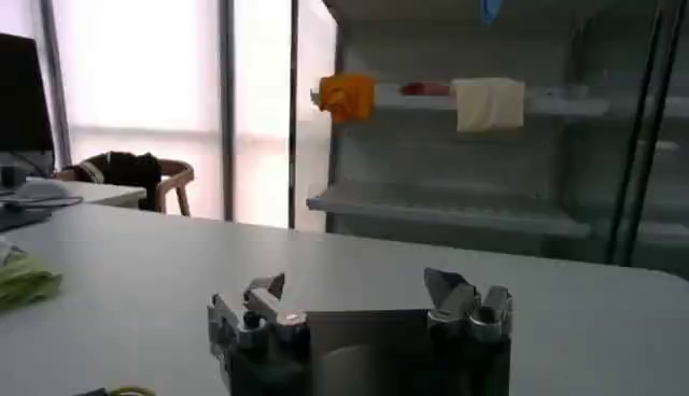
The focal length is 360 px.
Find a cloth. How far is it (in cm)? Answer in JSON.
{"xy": [489, 97], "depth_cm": 106.6}
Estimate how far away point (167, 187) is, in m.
1.561
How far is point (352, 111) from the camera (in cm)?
115.3
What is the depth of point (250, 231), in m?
0.680
